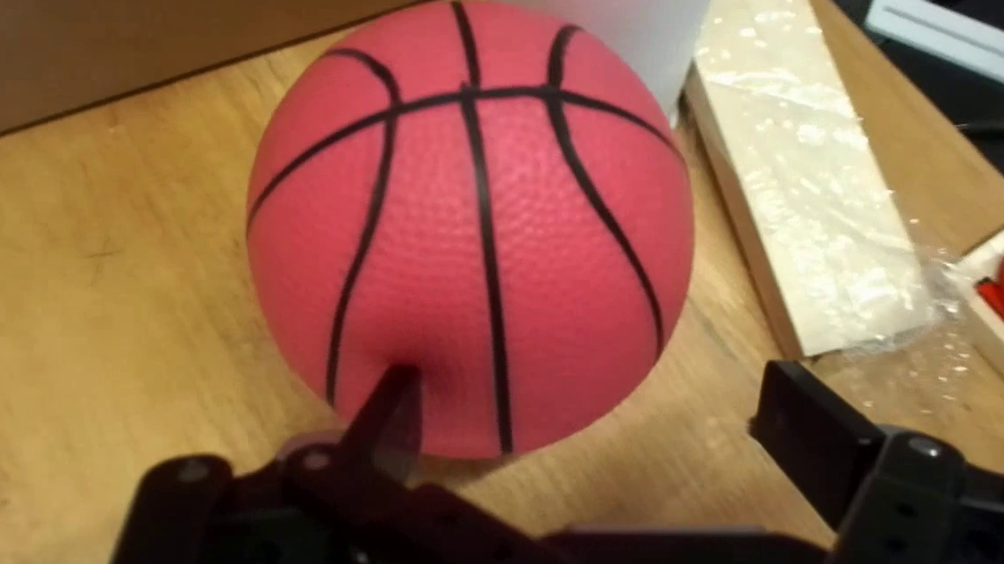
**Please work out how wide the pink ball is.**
106 mm

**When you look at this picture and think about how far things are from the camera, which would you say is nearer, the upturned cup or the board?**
The upturned cup

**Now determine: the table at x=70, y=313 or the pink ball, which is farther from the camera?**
The table

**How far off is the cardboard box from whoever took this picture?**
232 mm

